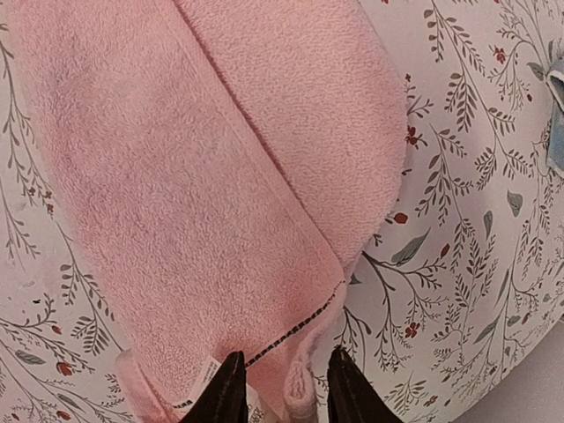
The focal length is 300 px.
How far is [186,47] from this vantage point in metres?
0.112

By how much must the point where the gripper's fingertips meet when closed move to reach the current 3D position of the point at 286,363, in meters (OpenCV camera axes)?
(0.000, 0.019, 0.034)

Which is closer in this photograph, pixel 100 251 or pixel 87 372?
pixel 100 251

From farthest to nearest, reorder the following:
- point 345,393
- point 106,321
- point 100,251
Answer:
point 106,321, point 100,251, point 345,393

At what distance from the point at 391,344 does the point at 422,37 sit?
8.01 inches

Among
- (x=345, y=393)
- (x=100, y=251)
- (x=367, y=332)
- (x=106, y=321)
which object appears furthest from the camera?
(x=367, y=332)

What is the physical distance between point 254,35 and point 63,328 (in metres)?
0.182

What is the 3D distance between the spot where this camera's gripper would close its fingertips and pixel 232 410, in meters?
0.031

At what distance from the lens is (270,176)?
13.1 cm

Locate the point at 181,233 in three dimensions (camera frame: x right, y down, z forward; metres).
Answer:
(-0.044, 0.010, 0.123)

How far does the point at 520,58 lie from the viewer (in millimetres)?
165

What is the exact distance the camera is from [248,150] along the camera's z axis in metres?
0.127

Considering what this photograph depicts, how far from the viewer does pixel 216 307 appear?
0.410 feet

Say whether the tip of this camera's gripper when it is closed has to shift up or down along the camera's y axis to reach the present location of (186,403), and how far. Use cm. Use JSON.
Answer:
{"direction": "down", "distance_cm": 3.9}

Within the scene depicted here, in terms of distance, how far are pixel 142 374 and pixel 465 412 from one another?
1.294 feet

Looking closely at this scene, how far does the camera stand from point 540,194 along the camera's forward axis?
20.6 cm

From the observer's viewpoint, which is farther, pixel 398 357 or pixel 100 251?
pixel 398 357

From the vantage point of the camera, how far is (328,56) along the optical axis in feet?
0.380

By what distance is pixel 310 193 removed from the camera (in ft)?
0.441

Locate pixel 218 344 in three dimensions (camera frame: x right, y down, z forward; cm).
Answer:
(-2.9, 6.0, 12.3)

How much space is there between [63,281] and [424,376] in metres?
0.281

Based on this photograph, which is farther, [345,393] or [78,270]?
[78,270]

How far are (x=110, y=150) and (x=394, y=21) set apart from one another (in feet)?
0.514

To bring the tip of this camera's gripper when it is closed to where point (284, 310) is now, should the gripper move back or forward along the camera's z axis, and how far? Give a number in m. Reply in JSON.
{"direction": "forward", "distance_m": 0.039}

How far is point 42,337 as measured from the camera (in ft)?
0.419

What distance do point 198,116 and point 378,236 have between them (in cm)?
11.5

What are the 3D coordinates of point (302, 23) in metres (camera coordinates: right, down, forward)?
(0.008, -0.080, 0.113)
